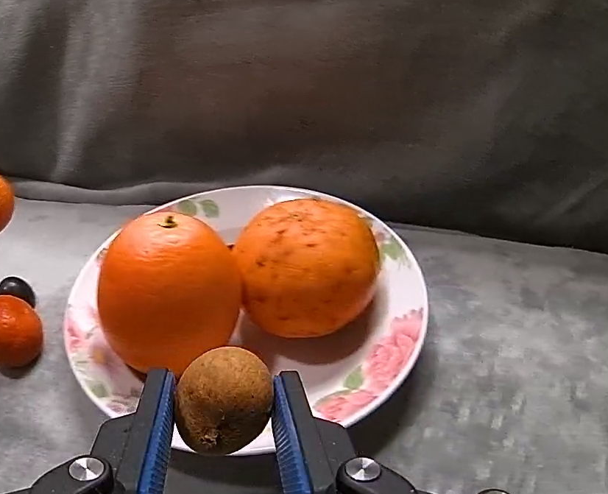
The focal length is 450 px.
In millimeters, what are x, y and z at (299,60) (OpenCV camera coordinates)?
(0, -111, 255)

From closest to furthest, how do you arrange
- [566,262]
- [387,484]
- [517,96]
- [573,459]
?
[387,484] → [573,459] → [517,96] → [566,262]

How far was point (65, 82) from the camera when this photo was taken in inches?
11.46

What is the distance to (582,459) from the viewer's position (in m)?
0.167

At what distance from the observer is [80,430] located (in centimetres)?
17.9

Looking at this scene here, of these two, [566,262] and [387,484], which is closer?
[387,484]

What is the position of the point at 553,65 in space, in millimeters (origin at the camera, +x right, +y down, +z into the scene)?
(151, -105, 223)

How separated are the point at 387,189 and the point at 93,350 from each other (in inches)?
8.15

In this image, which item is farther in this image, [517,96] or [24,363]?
[517,96]

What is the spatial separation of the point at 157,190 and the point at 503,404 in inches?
10.91

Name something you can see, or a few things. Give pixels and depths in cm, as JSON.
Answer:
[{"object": "grey blanket", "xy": [509, 378], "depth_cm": 20.6}, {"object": "tall blanket-covered bulge", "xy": [288, 61], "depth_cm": 25.6}, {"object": "brown longan", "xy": [222, 410], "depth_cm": 10.1}]

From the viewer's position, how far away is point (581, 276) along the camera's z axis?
0.858 ft

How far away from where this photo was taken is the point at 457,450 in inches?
6.98

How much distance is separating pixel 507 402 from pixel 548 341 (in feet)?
0.168

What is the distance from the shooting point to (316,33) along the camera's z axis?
244mm

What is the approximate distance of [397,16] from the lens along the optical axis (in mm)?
229

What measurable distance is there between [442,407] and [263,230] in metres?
0.117

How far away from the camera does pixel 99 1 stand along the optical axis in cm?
24.4
